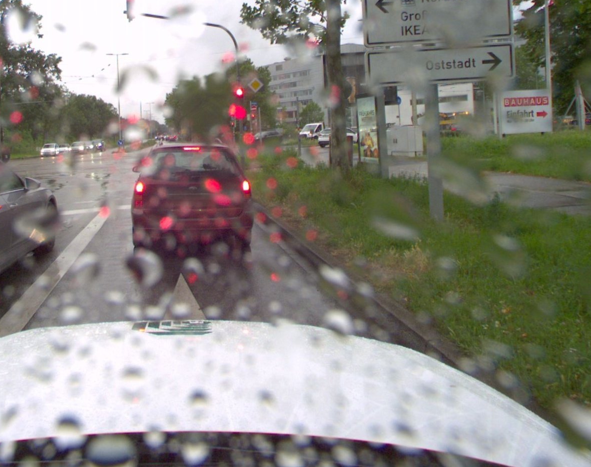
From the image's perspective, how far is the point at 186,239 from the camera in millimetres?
6108

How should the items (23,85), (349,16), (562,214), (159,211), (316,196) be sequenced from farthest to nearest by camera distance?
(23,85), (316,196), (562,214), (349,16), (159,211)

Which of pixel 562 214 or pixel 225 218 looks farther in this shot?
pixel 562 214

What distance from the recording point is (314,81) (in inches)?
284

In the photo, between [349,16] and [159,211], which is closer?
[159,211]

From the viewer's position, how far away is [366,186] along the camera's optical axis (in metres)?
10.2

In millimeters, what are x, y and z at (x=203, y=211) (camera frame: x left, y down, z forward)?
(1163, -241, 6131)

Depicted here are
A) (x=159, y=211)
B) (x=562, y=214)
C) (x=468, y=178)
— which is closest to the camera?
(x=159, y=211)

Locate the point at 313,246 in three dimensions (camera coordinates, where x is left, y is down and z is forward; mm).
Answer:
(-172, 151, 6702)

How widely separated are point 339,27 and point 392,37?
73 centimetres

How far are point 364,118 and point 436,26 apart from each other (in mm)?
1543

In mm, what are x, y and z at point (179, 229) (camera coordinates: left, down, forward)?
(1455, -20, 6087)

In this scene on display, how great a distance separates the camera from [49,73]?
5822cm

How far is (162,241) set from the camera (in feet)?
19.6

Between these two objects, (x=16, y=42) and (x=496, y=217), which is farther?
(x=16, y=42)

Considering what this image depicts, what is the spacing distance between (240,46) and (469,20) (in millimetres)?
10350

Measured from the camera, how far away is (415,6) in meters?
6.92

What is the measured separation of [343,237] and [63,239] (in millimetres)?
4115

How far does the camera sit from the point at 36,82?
54864mm

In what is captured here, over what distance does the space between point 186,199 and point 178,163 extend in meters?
0.47

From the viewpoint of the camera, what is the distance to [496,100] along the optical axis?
25.4 m

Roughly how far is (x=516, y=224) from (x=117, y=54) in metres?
47.0

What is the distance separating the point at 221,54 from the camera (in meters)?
15.8
